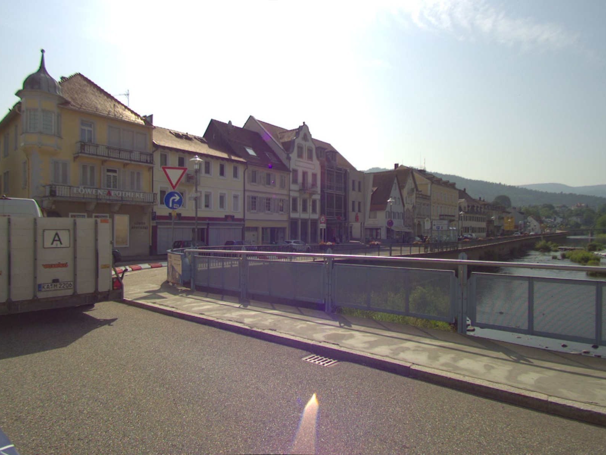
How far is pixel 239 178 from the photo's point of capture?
39.4 metres

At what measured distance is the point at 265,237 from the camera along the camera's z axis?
147ft

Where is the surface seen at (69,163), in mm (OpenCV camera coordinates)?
(-16537, -4430, 25658)

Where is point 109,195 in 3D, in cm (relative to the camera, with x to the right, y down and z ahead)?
(-1400, -225, 2632)

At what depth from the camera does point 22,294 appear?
219 inches

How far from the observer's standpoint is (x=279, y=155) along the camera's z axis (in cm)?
4697

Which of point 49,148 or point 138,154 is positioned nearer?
point 49,148

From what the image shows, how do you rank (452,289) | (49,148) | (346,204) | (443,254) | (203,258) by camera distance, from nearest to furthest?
(452,289) < (203,258) < (49,148) < (443,254) < (346,204)

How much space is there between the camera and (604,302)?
454 cm

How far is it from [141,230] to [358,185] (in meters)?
39.3

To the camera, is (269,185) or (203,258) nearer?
(203,258)

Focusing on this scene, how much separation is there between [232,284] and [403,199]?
71635 millimetres

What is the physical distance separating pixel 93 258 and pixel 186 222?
93.2 ft

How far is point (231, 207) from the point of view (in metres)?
38.5

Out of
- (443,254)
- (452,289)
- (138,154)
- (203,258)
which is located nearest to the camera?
(452,289)

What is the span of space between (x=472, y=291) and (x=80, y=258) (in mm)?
6140

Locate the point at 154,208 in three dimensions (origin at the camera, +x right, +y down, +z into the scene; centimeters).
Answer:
(-1259, -154, 3119)

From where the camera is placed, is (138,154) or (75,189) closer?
(75,189)

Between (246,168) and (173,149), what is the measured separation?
9596mm

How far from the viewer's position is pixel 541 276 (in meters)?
4.91

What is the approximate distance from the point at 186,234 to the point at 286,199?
605 inches

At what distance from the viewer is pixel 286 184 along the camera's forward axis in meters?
45.9

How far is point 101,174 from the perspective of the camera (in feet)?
89.3
